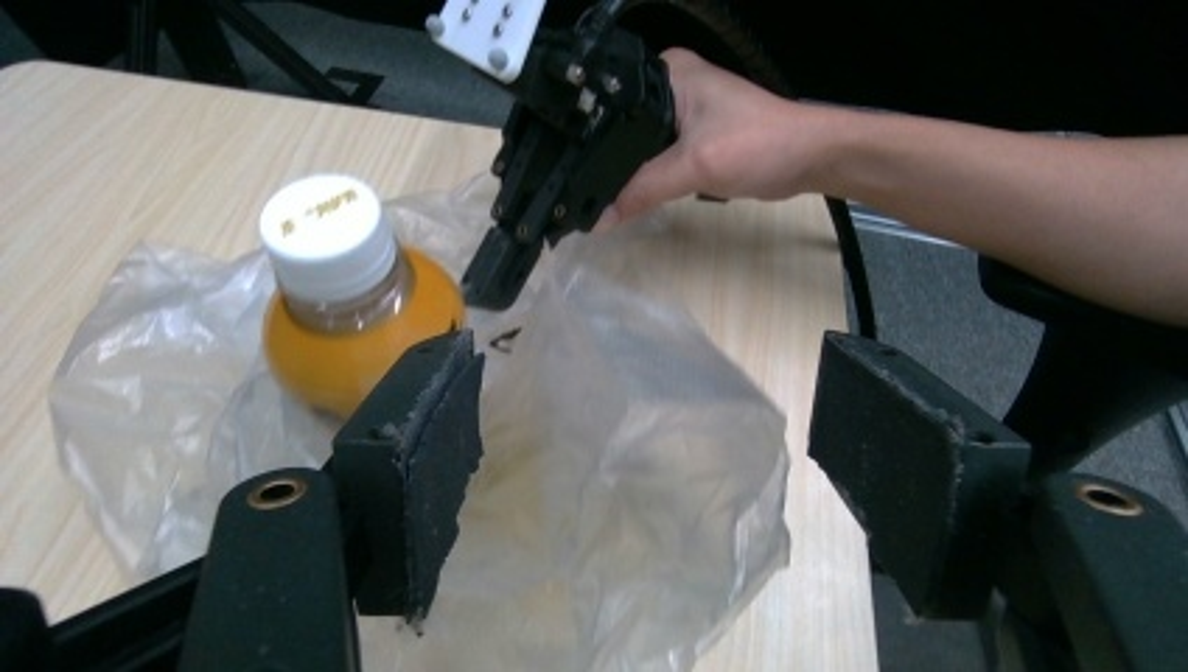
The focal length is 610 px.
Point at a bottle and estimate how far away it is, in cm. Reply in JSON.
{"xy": [368, 298], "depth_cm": 16.0}
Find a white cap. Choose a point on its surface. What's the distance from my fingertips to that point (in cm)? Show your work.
Where the fingertips would meet: at (645, 376), depth ≈ 11.4 cm
White cap: at (329, 236), depth ≈ 14.7 cm
Ahead = object depth - fingertip depth = 14.7 - 11.4 = 3.3 cm
Right of the fingertips ≈ -7.4 cm
Down from the fingertips ≈ -3.2 cm
Straight-line distance = sqrt(ahead^2 + right^2 + down^2) = sqrt(3.3^2 + (-7.4)^2 + (-3.2)^2) = 8.7 cm
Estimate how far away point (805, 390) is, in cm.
32.5
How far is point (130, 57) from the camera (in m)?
1.16
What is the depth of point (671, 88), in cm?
25.5
